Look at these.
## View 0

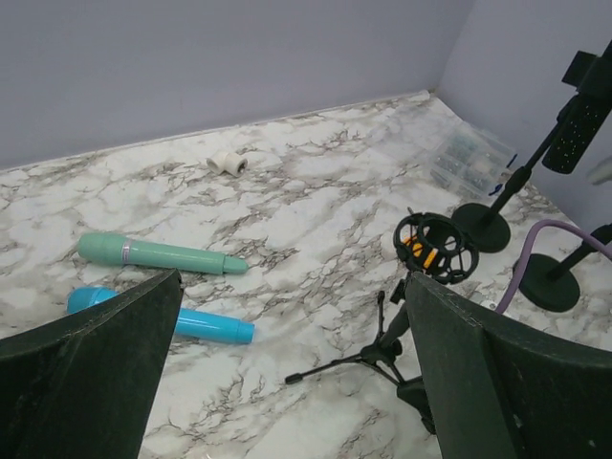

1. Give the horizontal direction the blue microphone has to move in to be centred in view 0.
right
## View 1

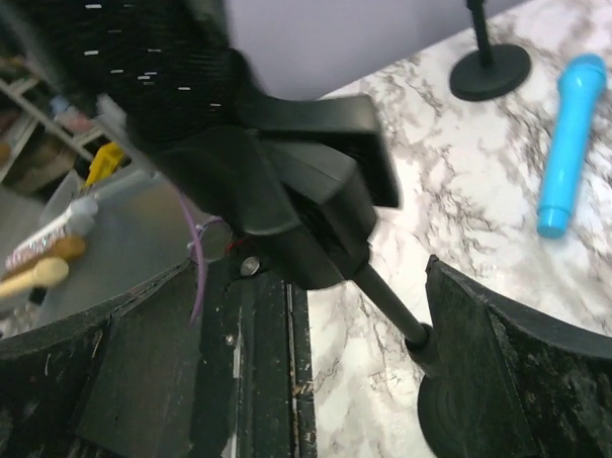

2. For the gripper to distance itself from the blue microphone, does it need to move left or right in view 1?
left
